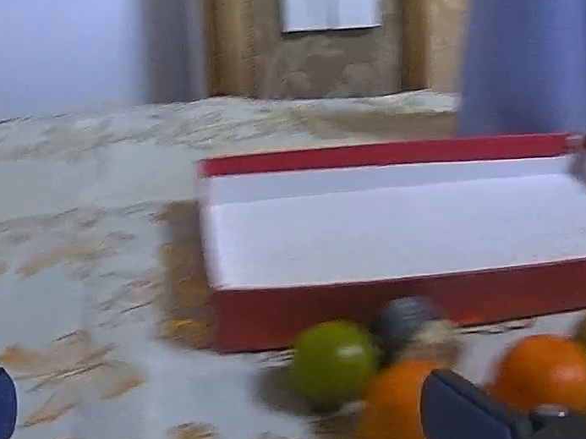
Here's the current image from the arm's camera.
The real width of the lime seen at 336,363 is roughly 1.5 inches.
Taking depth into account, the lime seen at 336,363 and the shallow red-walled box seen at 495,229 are 8.2 inches apart.
